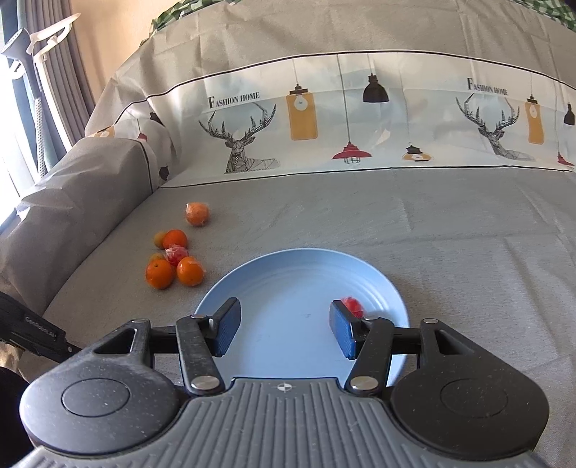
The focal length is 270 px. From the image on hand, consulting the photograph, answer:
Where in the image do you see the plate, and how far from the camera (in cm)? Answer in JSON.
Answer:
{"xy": [288, 281], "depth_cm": 29.1}

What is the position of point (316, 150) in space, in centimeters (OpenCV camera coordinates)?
(6.5, -19.5, 55.1)

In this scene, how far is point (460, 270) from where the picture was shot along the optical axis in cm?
25.8

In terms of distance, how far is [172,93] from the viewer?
1.817 ft

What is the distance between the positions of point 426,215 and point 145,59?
740 mm

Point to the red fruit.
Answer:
(352, 306)

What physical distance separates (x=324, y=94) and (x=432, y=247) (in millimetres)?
403

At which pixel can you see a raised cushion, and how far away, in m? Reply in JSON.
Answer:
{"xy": [90, 180], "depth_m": 0.373}

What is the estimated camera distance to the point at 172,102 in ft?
1.85

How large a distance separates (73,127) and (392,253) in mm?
1078

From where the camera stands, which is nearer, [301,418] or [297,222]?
[301,418]

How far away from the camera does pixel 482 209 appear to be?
0.32 meters

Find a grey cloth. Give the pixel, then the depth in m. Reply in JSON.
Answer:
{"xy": [450, 234], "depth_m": 0.302}

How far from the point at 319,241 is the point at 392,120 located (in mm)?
357

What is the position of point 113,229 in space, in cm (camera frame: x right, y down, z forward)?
(-32.2, -2.4, 43.4)

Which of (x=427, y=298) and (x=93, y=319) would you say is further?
(x=93, y=319)

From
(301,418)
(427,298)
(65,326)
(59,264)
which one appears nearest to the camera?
(301,418)

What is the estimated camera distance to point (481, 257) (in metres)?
0.26

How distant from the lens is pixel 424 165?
0.44 meters

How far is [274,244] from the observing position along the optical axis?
1.169 feet

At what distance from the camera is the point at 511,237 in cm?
27.0
